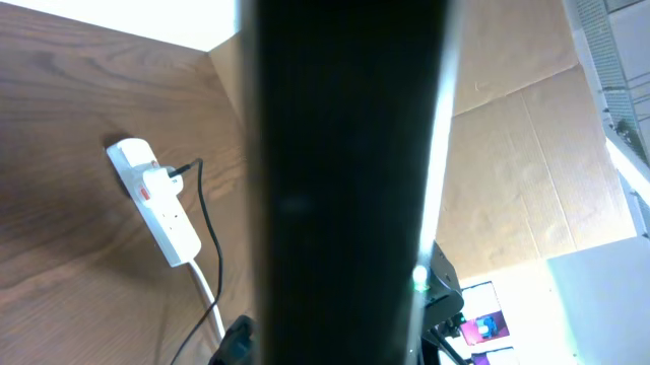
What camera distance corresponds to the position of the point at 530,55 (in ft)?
2.24

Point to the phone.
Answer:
(345, 183)

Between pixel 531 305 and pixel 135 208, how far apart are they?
12.675ft

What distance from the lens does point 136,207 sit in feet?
1.60

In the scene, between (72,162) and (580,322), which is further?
(580,322)

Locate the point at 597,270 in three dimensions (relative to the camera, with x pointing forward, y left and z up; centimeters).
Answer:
(308.8, -255.5, -82.9)

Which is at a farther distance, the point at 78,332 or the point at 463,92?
the point at 463,92

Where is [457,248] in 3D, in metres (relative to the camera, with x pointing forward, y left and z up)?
(0.835, -0.330, -0.168)

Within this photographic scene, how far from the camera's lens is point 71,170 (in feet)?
1.38

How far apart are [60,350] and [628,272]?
411.5 centimetres

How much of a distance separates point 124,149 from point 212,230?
21.2 cm

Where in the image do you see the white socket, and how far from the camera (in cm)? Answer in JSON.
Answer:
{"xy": [152, 198], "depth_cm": 46.7}

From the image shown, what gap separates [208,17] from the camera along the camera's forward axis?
27.82 inches

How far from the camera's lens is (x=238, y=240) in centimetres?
69.2

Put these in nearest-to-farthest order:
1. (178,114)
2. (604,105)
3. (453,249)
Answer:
(178,114)
(453,249)
(604,105)

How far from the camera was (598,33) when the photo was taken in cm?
244.7

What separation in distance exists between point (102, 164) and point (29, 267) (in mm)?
165

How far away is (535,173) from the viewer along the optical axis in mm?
741

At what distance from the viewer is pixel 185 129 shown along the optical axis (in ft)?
2.17
